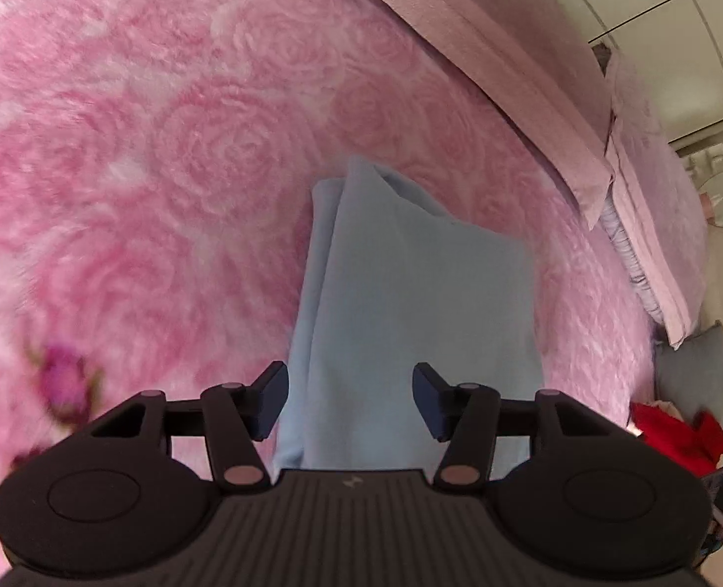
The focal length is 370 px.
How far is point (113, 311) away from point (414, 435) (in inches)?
7.51

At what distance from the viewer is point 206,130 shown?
21.7 centimetres

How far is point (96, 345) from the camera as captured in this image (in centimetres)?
15.1

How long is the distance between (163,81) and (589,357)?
67.5cm

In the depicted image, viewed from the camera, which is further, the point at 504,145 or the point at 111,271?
the point at 504,145

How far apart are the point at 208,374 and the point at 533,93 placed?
531 millimetres

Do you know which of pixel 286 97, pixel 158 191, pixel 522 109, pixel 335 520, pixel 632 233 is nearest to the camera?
pixel 335 520

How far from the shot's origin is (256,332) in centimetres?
21.1

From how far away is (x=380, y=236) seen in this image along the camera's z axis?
0.232 meters

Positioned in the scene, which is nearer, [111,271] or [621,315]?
[111,271]

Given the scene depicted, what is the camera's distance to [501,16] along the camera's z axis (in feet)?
1.183

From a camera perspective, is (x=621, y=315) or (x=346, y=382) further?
(x=621, y=315)

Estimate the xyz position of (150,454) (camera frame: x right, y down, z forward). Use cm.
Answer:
(-4.2, 3.3, 6.0)

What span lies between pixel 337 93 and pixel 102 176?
0.735 feet

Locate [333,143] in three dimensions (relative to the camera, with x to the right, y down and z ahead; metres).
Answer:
(-0.023, -0.124, 0.288)

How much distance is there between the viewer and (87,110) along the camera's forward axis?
0.162 meters

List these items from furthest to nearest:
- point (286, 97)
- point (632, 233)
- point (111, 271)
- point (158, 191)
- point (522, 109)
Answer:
point (632, 233) → point (522, 109) → point (286, 97) → point (158, 191) → point (111, 271)

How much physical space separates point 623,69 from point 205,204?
0.902 m

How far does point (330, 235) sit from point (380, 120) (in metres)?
0.168

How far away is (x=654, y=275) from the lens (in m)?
0.707

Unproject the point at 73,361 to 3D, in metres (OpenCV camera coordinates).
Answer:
(-0.144, 0.036, 0.141)

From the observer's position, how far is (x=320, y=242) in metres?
0.233

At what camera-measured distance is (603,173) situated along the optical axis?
510 mm
